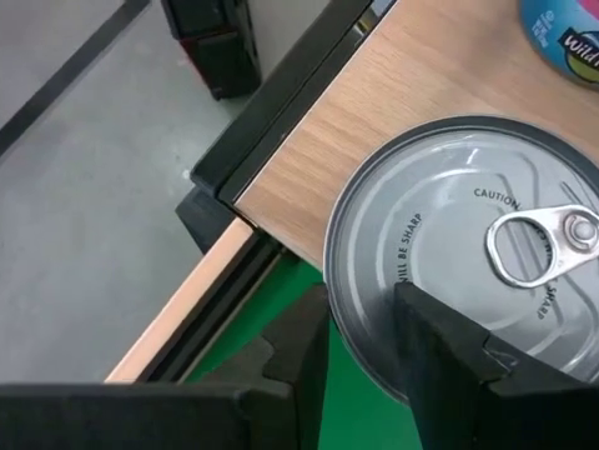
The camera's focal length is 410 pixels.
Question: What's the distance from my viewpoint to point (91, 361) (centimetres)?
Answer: It's roughly 114.5 cm from the lens.

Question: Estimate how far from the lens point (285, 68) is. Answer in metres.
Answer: Somewhere near 0.121 m.

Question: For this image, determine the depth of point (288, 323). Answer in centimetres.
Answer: Estimated at 7.9 cm.

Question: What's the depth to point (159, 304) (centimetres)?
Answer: 115.0 cm or so.

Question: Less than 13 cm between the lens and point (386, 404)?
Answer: no

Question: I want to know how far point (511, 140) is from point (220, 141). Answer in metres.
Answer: Roughly 0.083 m in a straight line.

